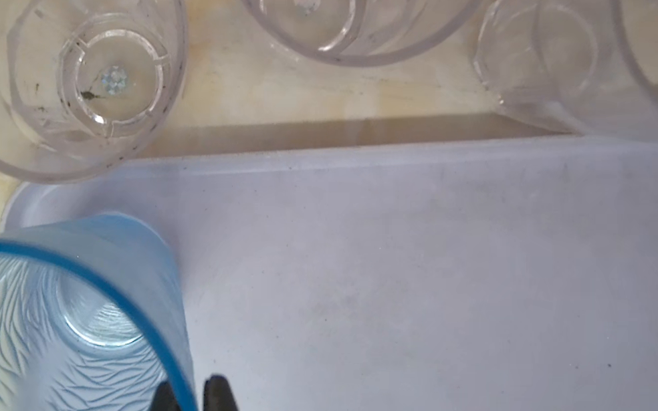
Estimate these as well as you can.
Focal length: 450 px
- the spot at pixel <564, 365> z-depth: 10 inches
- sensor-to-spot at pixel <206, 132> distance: 8 inches
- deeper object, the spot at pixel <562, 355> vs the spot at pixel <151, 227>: the spot at pixel <562, 355>
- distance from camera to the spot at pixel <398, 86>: 9 inches
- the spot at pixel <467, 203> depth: 10 inches
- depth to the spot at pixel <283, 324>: 9 inches
